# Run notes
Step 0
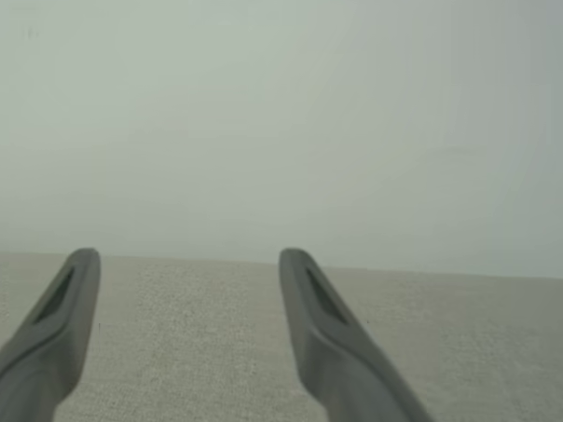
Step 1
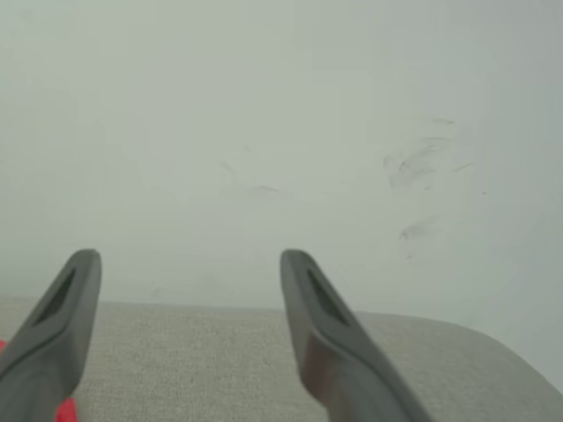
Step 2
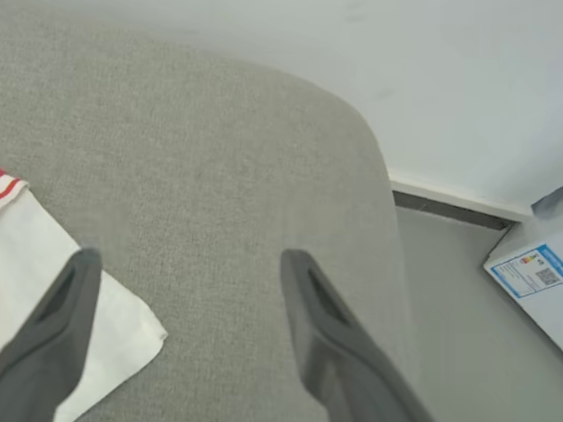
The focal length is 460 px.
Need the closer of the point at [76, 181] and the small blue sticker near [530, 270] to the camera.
the point at [76, 181]
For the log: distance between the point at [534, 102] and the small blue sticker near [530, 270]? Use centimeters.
about 28.8 centimetres
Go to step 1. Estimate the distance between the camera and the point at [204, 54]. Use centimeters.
about 53.6 centimetres
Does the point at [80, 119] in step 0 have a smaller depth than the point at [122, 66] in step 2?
nope
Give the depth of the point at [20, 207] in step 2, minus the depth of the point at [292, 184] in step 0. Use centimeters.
-39.2 centimetres
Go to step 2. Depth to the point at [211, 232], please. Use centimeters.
about 30.5 centimetres
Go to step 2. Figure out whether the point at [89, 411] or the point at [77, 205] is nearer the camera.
the point at [89, 411]
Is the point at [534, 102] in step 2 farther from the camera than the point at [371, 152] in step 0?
yep
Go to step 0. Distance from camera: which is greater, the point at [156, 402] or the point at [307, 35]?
the point at [307, 35]
